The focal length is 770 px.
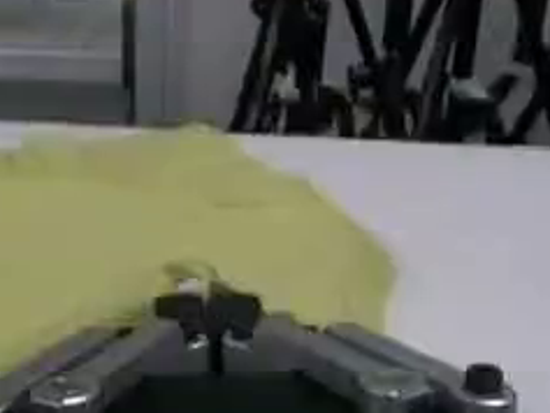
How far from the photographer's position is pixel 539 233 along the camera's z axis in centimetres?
48.6

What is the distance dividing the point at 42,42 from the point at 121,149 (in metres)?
0.632

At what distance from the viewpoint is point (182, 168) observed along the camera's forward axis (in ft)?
1.729

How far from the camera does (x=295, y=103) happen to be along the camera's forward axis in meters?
1.120

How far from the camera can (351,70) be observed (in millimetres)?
1189

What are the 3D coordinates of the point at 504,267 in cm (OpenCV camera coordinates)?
(12.5, 3.3, 44.5)

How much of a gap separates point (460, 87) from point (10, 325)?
1053 mm

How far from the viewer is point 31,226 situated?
440 mm

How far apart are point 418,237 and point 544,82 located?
0.936 m

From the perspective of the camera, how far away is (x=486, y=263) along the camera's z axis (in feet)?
1.472

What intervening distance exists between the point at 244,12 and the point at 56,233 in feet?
3.856

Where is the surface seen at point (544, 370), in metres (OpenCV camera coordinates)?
(0.119, 0.072, 0.366)

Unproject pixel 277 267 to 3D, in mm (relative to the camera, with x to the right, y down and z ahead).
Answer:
(0, 32, 419)

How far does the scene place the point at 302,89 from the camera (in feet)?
3.612

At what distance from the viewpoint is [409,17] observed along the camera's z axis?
117.8 centimetres

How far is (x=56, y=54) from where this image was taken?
104.2 cm

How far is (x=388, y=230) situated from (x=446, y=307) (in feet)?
0.268
